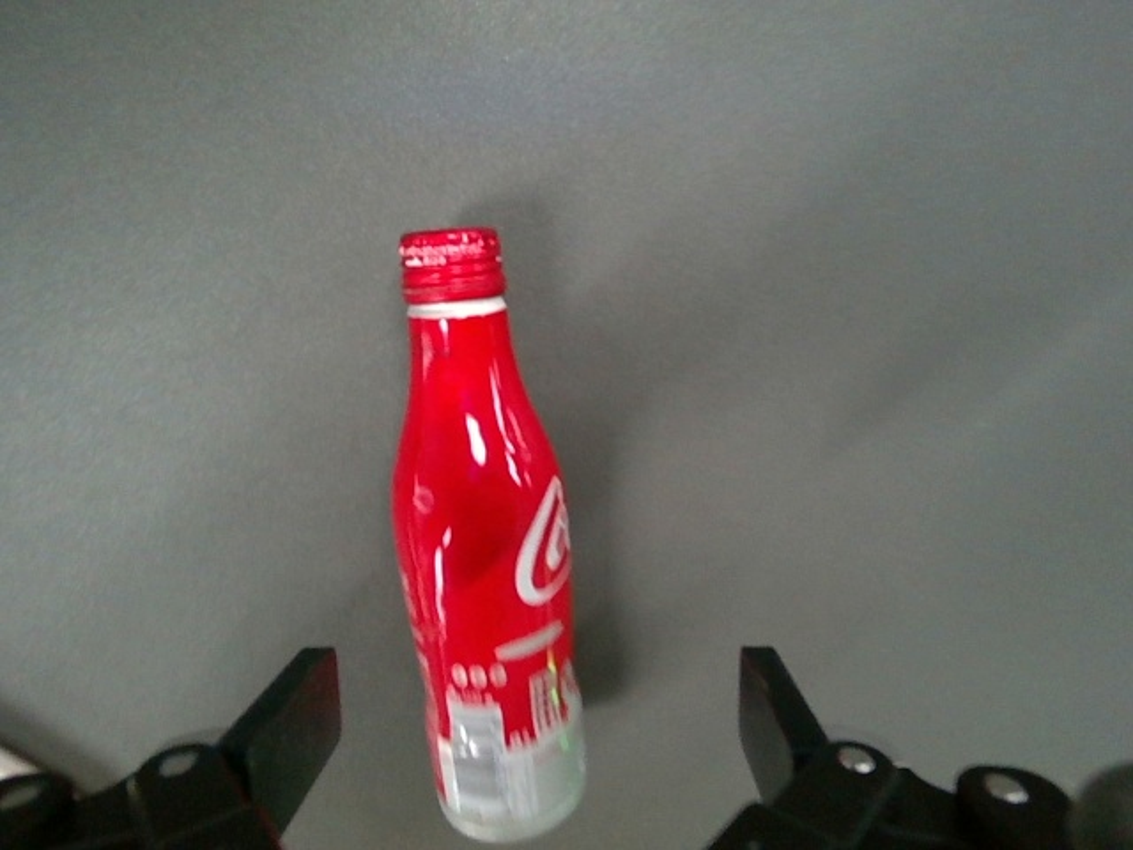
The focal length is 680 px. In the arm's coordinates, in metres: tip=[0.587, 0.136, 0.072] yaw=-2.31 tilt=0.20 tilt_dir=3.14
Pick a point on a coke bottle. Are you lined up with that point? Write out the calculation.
Coke bottle: at (482, 535)
Spot straight below the gripper: (524, 600)
Error right in the image ≈ -0.010 m
Error up in the image ≈ 0.020 m
Image right, in the arm's axes = (cos(yaw), sin(yaw)) = (cos(-2.31), sin(-2.31)) = (-0.674, -0.739)
Image up, in the arm's axes = (-sin(yaw), cos(yaw)) = (0.739, -0.674)
Move = error right * image right + error up * image up = -0.010 * (-0.674, -0.739) + 0.020 * (0.739, -0.674) = (0.022, -0.006) m
Goal = tip + move = (0.587, 0.136) + (0.022, -0.006) = (0.609, 0.130) m
Length of the move = sqrt(0.022^2 + (-0.006)^2) = 0.023 m
Lined up (within 0.02 m)? 0.023 >= 0.02, so no
